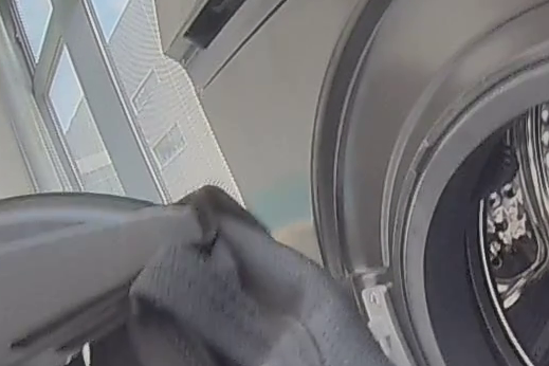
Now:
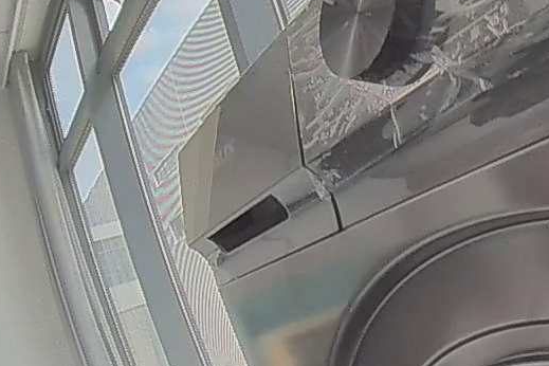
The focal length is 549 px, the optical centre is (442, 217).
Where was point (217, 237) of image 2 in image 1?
[193, 31]
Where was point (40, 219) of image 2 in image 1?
[21, 148]
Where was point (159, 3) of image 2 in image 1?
out of view
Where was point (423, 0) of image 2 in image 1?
out of view
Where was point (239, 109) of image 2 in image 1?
out of view
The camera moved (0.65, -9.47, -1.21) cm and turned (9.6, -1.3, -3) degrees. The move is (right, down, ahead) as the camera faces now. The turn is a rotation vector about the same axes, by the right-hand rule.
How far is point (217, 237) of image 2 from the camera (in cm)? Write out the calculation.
In image 1: (193, 31)
Lens distortion: too large to triangulate
Depth ≈ 39.7 cm
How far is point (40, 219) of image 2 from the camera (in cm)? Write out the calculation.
In image 1: (21, 148)
Lens distortion: too large to triangulate
Depth ≈ 327.6 cm
